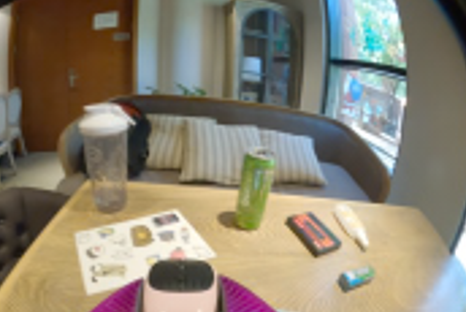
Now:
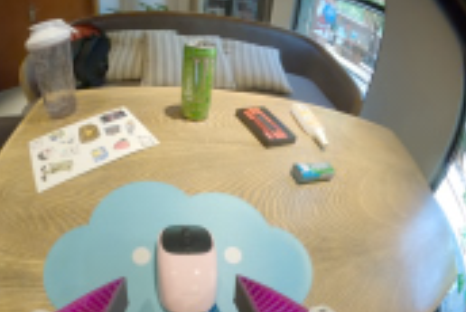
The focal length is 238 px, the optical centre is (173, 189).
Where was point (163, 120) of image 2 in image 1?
[218, 229]
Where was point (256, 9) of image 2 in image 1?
[286, 92]
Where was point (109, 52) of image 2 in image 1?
[150, 137]
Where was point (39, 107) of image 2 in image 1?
[84, 192]
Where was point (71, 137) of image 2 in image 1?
[123, 237]
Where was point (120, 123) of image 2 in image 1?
[174, 229]
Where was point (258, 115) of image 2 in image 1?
[307, 222]
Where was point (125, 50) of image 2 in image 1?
[166, 136]
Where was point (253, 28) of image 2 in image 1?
[287, 116]
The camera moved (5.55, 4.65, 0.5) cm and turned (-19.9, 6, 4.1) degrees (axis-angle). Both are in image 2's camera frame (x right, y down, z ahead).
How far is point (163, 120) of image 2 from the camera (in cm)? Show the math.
Match in image 1: (218, 229)
Lens distortion: small
Corrected for the turn = (218, 229) rotated by (19.9, -6, -4.1) degrees = (192, 143)
Shift in x = 192 - 163 = 29 px
Pixels from centre = 192 - 173 = 19 px
Depth = (focal length * move right - pixels from centre * move ahead) / shift = (238 * 5.55 - 19 * 0.5) / 29 = (1320.9 - 9.5) / 29 = 1311.4 / 29 = 45.2 cm
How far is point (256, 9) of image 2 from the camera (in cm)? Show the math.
Match in image 1: (286, 92)
Lens distortion: too large to triangulate
Depth by eye ~ 199.7 cm
